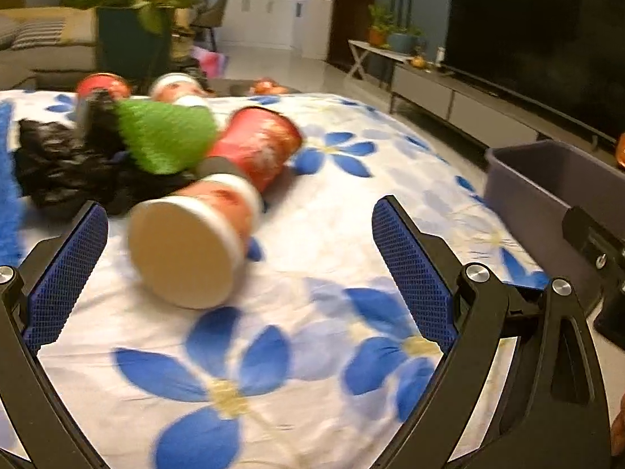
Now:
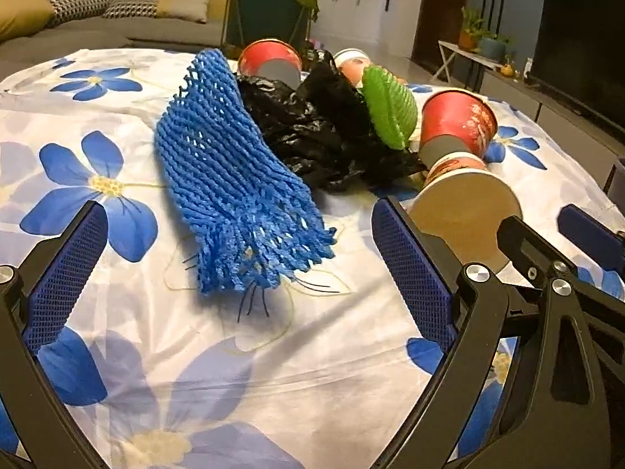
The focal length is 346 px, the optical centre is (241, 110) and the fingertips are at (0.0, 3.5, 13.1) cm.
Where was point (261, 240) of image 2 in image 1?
out of view
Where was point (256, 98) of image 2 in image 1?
[24, 141]
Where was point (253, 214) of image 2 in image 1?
out of view
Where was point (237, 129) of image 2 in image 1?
[3, 168]
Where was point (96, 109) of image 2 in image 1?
out of view
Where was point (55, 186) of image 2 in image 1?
out of view
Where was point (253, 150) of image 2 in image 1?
[6, 185]
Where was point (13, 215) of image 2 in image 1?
out of view
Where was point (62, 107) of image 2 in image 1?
out of view
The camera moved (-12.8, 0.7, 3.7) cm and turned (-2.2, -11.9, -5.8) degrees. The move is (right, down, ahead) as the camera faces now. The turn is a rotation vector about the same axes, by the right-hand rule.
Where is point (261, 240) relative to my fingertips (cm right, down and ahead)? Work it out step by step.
Same point in image 1: out of view, so can't triangulate
Depth ≈ 14.0 cm
Right of the camera ≈ 0.9 cm
Down from the camera ≈ 5.5 cm
Offset = (right, down, depth) - fingertips = (0.9, 5.5, 14.0) - (0.0, 3.5, 13.1) = (0.9, 2.0, 0.9) cm
Would closing now pinch that exact spot? no
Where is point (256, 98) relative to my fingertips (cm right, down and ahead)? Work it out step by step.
Same point in image 1: (24, 141)
Lens distortion: too large to triangulate
Depth ≈ 23.0 cm
Right of the camera = (x - centre x) × depth / focal length = (256 - 241) × 23.0 / 346 = 1.0 cm
Down from the camera = (y - centre y) × depth / focal length = (98 - 110) × 23.0 / 346 = -0.8 cm
Offset = (right, down, depth) - fingertips = (1.0, -0.8, 23.0) - (0.0, 3.5, 13.1) = (1.0, -4.3, 9.9) cm
Would closing now pinch that exact spot? no
